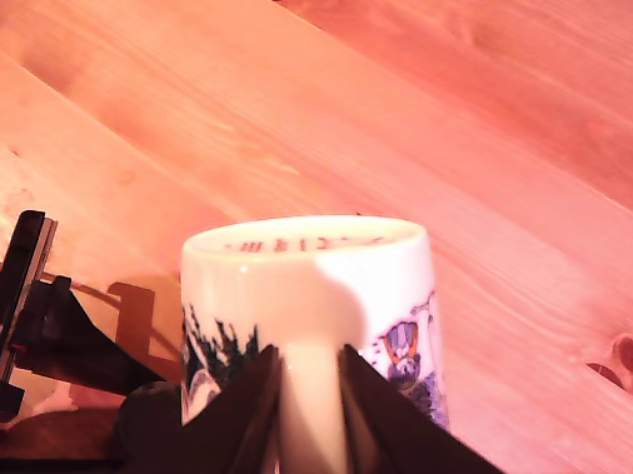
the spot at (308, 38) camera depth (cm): 37.5
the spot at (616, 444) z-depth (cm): 27.5
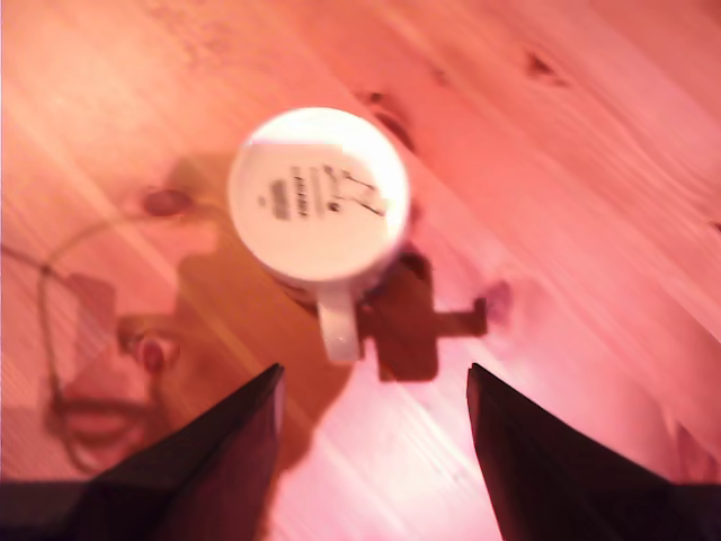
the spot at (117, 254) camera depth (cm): 28.1
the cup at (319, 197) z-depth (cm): 20.3
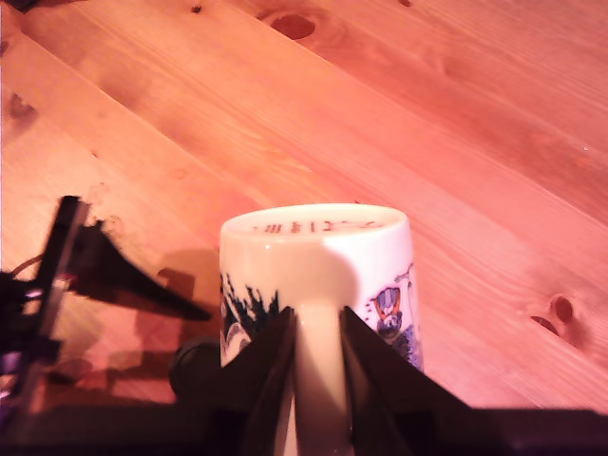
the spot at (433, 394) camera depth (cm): 8.2
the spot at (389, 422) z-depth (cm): 7.6
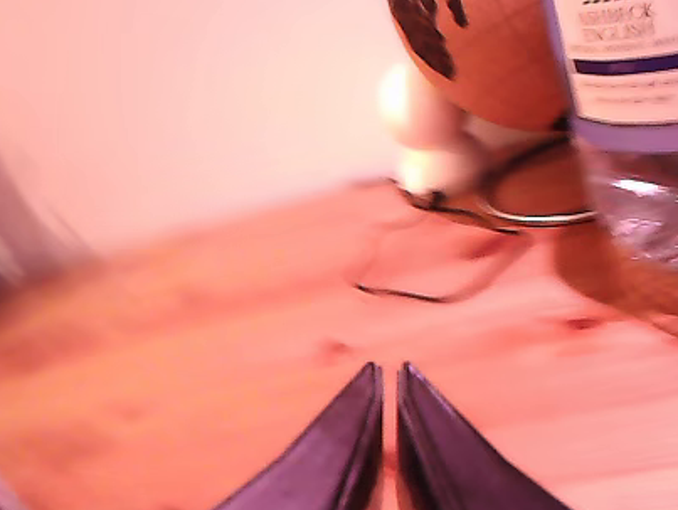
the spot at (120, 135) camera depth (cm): 81.8
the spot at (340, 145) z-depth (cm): 77.5
